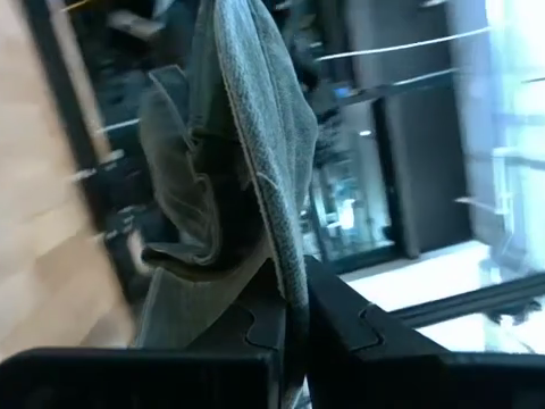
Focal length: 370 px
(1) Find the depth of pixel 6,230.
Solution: 38.4 centimeters
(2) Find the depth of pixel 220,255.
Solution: 11.9 centimeters
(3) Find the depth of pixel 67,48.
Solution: 65.2 centimeters
